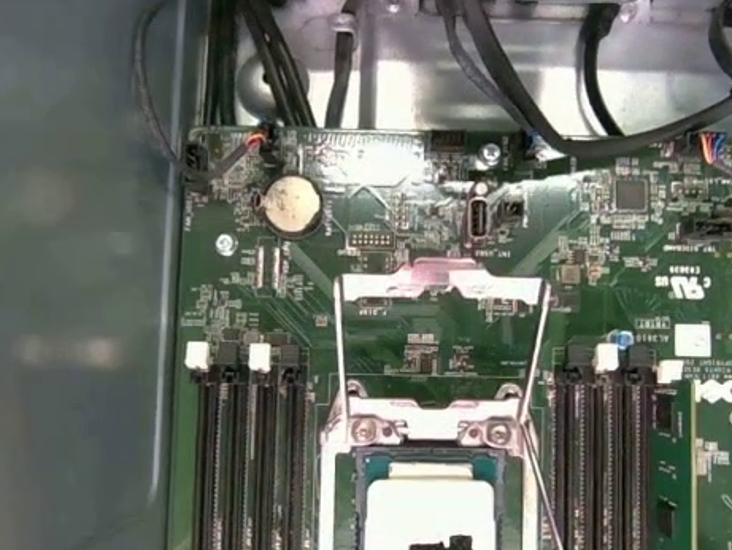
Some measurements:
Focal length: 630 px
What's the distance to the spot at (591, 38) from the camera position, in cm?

~24.3cm

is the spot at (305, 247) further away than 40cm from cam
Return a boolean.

false

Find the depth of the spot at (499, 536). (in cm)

~20.7cm

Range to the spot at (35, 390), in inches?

~5.7in

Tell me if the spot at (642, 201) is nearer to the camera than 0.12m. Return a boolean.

false

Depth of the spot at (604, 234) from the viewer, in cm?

~22.6cm

